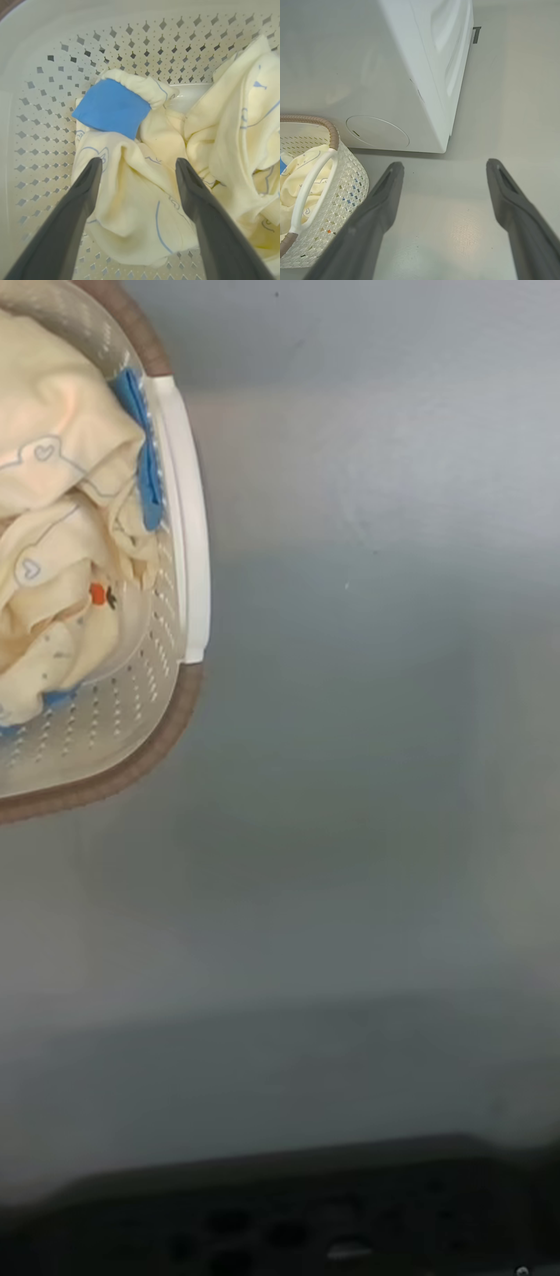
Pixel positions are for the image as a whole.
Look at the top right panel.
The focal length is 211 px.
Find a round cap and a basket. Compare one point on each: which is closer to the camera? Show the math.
Round cap: at (377, 131), depth ≈ 33.6 cm
Basket: at (344, 186), depth ≈ 30.1 cm
Comparison: 30.1 < 33.6
Closer to the camera: basket
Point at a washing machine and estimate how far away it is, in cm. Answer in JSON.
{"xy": [425, 51], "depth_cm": 25.0}
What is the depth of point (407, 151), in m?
0.417
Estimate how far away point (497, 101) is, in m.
0.439
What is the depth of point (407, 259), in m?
0.312
